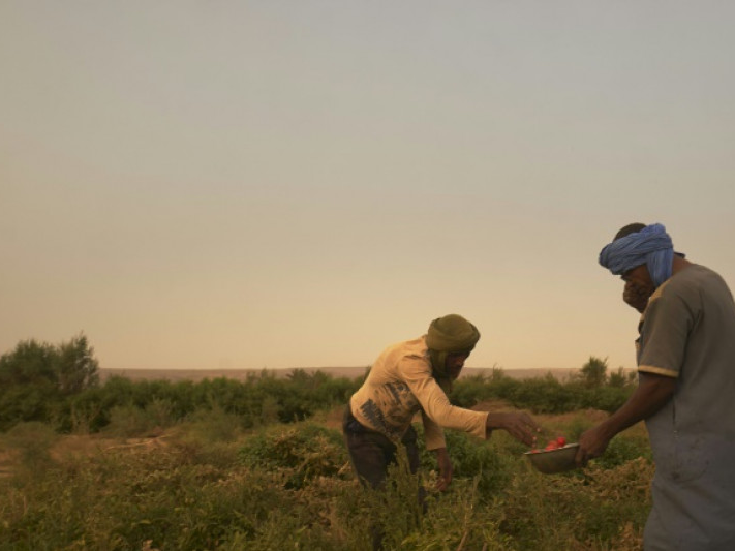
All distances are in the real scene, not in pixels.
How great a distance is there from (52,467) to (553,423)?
40.9 feet

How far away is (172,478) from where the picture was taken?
7.25 meters

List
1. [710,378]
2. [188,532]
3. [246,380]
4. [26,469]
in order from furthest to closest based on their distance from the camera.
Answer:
[246,380], [26,469], [188,532], [710,378]

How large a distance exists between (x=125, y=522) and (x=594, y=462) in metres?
6.98

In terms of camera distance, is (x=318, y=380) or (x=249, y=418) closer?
(x=249, y=418)

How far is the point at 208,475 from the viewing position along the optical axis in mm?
8096

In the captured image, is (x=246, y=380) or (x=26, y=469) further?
(x=246, y=380)

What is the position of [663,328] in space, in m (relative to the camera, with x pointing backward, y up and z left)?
(-3.24, -0.22, -1.21)

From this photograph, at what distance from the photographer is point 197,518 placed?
599 cm

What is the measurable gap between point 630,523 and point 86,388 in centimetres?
2363

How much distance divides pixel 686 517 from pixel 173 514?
157 inches

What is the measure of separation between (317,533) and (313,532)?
69mm

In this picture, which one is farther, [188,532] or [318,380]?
[318,380]

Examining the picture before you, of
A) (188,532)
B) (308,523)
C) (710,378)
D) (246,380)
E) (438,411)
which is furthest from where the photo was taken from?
(246,380)

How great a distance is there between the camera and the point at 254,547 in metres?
4.75

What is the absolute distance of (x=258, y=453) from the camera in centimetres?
974

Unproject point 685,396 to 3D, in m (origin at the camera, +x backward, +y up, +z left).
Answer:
(-3.27, -0.50, -1.31)

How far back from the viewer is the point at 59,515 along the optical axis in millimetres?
5980

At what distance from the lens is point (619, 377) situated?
28.6m

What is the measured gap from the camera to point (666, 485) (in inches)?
132

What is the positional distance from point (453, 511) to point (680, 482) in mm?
1507

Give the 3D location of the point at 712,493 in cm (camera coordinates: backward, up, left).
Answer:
(-321, -88, -140)

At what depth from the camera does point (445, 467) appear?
18.5ft
